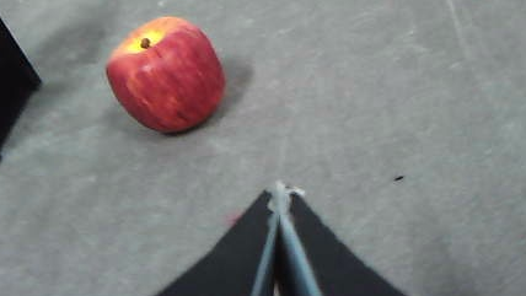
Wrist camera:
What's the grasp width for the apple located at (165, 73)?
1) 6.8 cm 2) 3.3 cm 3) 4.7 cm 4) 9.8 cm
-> 1
